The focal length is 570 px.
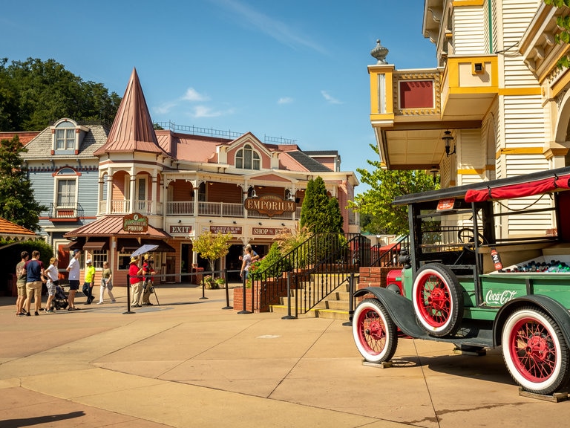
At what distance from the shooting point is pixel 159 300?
870 inches

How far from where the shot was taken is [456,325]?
611 cm

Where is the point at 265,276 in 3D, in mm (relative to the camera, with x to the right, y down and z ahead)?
(-490, 1576, 14375)

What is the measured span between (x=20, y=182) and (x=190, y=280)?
37.9 ft

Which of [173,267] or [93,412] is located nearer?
[93,412]

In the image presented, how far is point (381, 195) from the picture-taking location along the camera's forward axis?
116ft

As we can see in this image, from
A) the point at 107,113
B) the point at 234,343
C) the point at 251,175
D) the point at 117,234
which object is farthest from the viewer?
the point at 107,113

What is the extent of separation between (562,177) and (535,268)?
1.22 m

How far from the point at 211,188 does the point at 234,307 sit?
25.9 metres

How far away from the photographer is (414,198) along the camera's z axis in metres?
7.09

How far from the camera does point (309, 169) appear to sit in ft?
147

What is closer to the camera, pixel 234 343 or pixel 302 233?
pixel 234 343

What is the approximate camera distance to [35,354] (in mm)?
9143

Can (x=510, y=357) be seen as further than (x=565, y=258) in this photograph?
No

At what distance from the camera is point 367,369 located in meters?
7.06

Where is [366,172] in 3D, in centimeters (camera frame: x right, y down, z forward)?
(512, -259, 3576)

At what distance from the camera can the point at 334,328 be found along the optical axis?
35.4ft

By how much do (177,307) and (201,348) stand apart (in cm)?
895

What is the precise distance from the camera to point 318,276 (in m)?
14.0

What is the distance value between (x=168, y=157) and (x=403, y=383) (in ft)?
107

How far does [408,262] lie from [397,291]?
43 cm

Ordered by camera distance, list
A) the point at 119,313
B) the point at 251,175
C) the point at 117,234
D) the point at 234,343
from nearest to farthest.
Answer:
the point at 234,343 → the point at 119,313 → the point at 117,234 → the point at 251,175

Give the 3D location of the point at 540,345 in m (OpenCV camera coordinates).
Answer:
(2.42, 1.25, 5.31)
